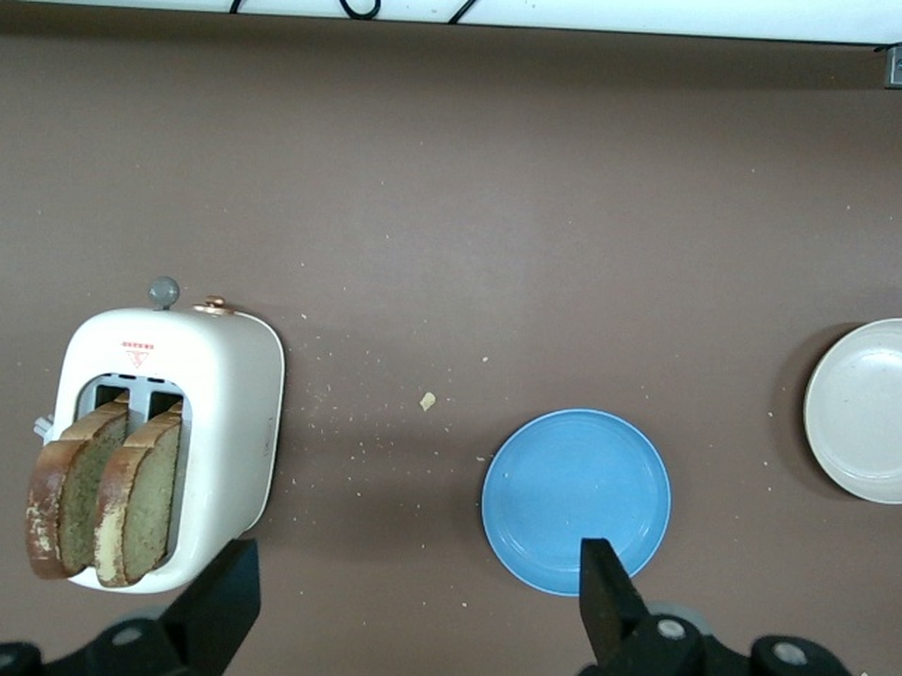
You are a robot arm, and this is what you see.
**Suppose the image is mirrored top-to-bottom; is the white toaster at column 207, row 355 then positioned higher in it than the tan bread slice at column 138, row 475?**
no

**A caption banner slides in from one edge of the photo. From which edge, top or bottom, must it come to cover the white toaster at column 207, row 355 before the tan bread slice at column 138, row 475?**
top

